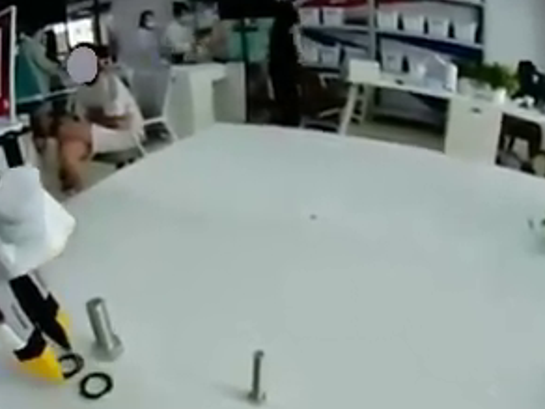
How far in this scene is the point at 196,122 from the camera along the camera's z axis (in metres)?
3.805

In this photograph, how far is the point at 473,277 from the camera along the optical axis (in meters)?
0.515

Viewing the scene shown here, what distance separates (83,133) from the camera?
260.7cm

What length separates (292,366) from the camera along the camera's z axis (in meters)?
0.358

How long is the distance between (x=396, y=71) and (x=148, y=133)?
3.871 m

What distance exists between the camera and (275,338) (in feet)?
1.289

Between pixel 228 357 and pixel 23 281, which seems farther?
pixel 228 357

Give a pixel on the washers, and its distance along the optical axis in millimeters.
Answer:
[97,381], 319 millimeters

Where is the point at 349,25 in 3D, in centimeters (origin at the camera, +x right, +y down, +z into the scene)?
(123.4, -259.0, 526.6)

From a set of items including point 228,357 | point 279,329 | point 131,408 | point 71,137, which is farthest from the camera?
point 71,137

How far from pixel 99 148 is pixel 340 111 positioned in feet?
10.572

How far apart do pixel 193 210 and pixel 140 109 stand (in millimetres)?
2575

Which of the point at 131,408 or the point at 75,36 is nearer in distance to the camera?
the point at 131,408

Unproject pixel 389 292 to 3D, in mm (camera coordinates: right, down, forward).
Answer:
(150, 103, 477)

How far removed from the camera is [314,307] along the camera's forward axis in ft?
1.457

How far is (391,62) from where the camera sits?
17.183ft

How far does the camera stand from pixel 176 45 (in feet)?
16.364

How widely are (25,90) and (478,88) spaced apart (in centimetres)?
333.4

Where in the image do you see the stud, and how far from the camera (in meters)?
[99, 325], 0.335 meters
